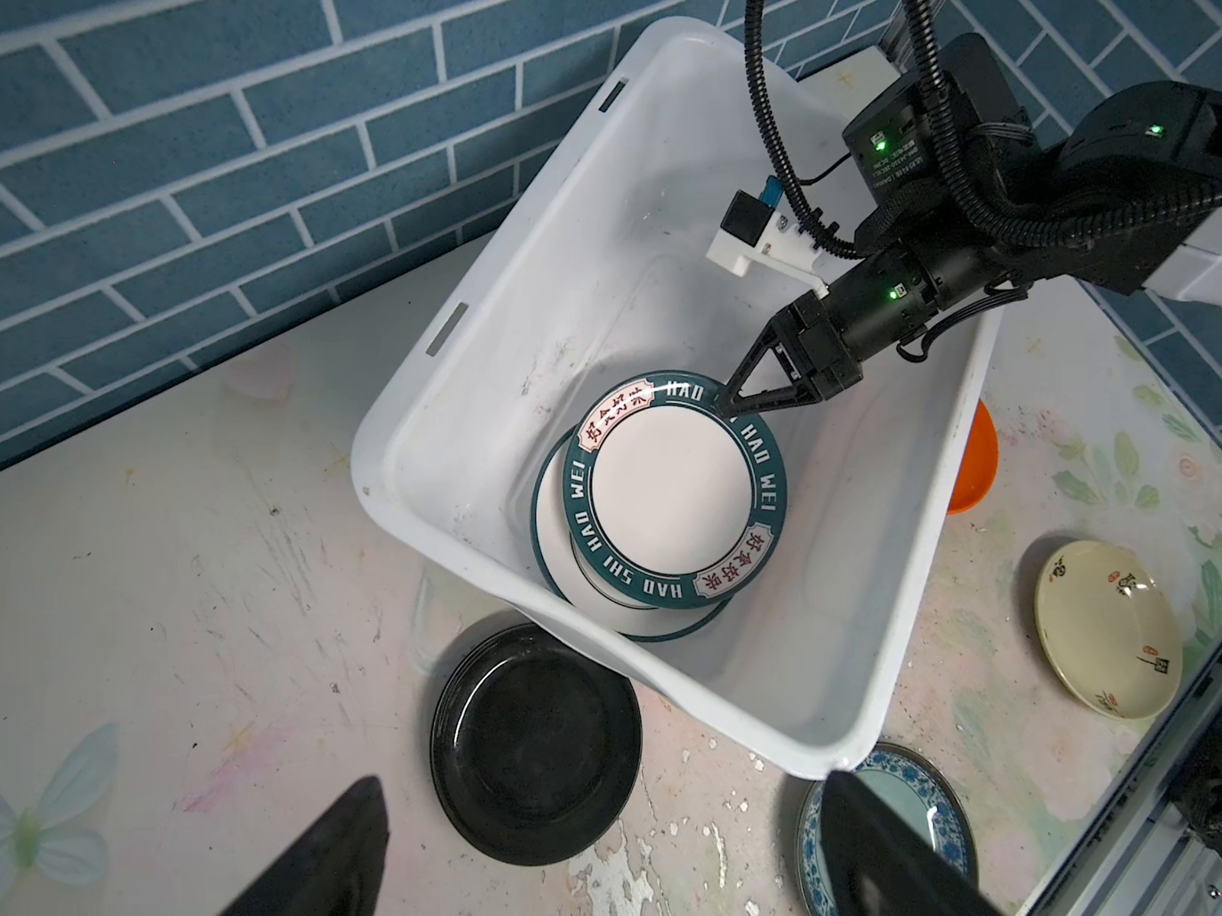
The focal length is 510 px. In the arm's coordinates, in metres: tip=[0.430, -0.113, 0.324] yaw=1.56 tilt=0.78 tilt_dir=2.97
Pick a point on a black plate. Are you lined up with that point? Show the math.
Black plate: pixel (533, 741)
Going straight down, the gripper lands at: (529, 703)
Error right in the image ≈ 0.004 m
Error up in the image ≈ -0.024 m
Image right, in the arm's axes = (cos(yaw), sin(yaw)) = (cos(1.56), sin(1.56)) = (0.011, 1.000)
Image up, in the arm's axes = (-sin(yaw), cos(yaw)) = (-1.000, 0.011)
Move = error right * image right + error up * image up = 0.004 * (0.011, 1.000) + (-0.024) * (-1.000, 0.011) = (0.024, 0.004) m
Goal = tip + move = (0.430, -0.113) + (0.024, 0.004) = (0.454, -0.109) m
Length of the move = sqrt(0.024^2 + 0.004^2) = 0.024 m
Lined up (within 0.02 m)? 0.024 >= 0.02, so no
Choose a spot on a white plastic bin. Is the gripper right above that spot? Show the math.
White plastic bin: pixel (443, 340)
Going straight down, the gripper lands at: (529, 703)
Error right in the image ≈ -0.061 m
Error up in the image ≈ 0.186 m
Image right, in the arm's axes = (cos(yaw), sin(yaw)) = (cos(1.56), sin(1.56)) = (0.011, 1.000)
Image up, in the arm's axes = (-sin(yaw), cos(yaw)) = (-1.000, 0.011)
Move = error right * image right + error up * image up = -0.061 * (0.011, 1.000) + 0.186 * (-1.000, 0.011) = (-0.187, -0.059) m
Goal = tip + move = (0.430, -0.113) + (-0.187, -0.059) = (0.243, -0.172) m
Length of the move = sqrt((-0.187)^2 + (-0.059)^2) = 0.196 m
Lined up (within 0.02 m)? 0.196 >= 0.02, so no
